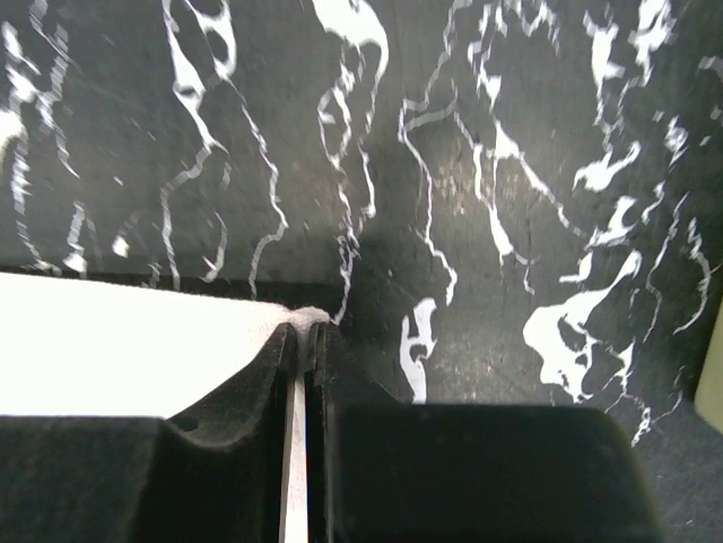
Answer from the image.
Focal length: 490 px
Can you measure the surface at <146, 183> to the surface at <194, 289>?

4.5 cm

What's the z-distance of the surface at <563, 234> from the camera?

17.9 cm

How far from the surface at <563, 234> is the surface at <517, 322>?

3.6 cm

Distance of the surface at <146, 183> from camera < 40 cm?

yes

